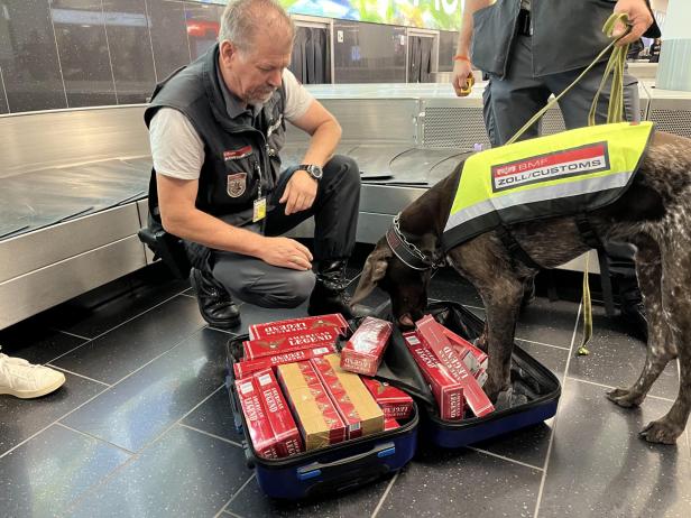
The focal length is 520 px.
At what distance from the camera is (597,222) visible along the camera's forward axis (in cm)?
151

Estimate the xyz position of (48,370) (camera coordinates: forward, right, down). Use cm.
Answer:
(203, -116, 44)

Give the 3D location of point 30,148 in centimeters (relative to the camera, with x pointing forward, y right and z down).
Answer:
(324, -197, -69)

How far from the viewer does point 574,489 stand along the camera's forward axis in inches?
58.4

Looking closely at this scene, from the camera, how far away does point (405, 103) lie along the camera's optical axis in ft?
12.1

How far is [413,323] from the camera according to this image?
1.92m

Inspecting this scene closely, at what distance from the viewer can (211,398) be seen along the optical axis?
1.94 metres

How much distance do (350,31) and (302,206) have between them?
6.53 m

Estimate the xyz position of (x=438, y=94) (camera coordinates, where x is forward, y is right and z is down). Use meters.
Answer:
(3.82, 0.68, -1.21)

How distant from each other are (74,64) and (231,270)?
7.85 feet

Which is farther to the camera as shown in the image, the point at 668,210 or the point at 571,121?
the point at 571,121

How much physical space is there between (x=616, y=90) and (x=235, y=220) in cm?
147

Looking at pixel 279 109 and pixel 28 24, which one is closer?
pixel 279 109

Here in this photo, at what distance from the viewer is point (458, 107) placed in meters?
3.45

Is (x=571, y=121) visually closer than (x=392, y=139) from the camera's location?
Yes

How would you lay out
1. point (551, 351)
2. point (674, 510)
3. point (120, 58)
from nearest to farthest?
point (674, 510), point (551, 351), point (120, 58)

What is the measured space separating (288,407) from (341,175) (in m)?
1.21

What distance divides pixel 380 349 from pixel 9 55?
2.97 m

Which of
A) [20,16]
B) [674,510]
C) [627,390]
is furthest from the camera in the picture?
[20,16]

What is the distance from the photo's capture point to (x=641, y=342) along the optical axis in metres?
2.23

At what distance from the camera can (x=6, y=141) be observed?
3.10m

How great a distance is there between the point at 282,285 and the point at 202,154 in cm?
58

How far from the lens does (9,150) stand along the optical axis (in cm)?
314
